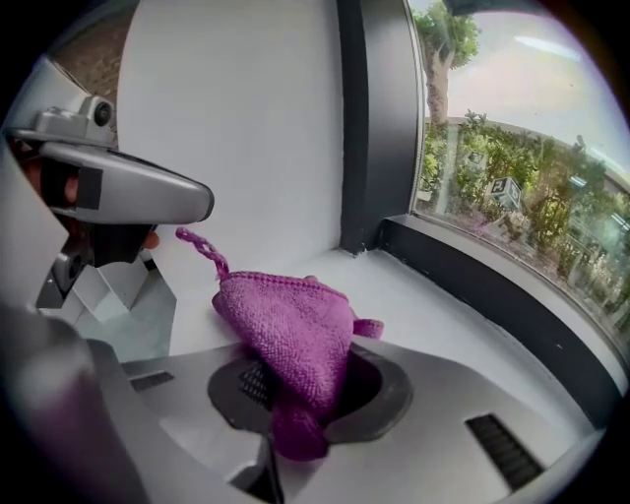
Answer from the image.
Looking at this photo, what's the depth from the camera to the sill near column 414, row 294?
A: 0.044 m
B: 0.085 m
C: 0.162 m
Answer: C
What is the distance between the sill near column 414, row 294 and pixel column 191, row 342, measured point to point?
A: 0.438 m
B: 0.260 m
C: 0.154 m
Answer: B
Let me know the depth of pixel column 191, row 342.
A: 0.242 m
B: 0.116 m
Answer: B
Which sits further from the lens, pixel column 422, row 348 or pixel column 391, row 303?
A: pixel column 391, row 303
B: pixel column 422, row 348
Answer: A
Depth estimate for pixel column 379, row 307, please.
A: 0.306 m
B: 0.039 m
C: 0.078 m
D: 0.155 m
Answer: D
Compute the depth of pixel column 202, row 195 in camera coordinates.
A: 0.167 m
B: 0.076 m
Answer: B
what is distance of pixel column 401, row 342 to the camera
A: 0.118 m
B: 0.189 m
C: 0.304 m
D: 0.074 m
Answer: A
